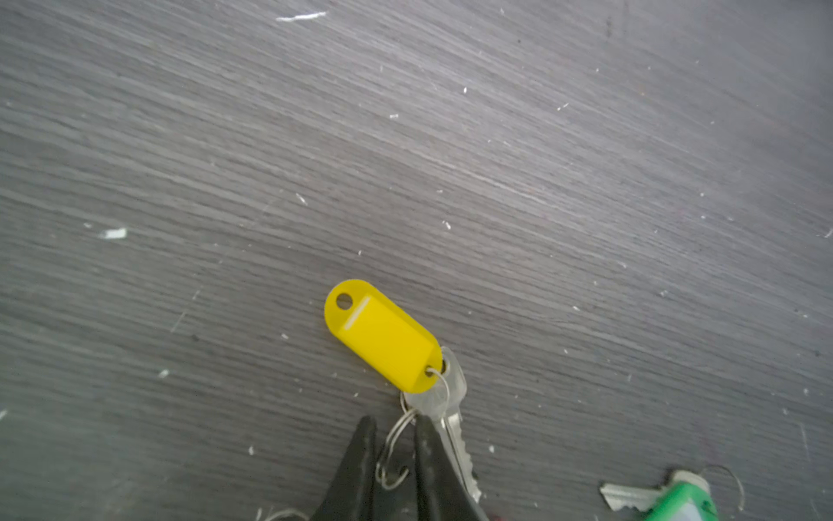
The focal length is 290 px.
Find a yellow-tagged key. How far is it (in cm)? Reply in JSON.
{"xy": [368, 322], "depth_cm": 10.6}
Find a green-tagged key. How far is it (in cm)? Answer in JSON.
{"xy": [678, 502], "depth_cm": 11.8}
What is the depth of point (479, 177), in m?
0.138
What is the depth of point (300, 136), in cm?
12.2
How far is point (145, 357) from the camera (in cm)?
9.3
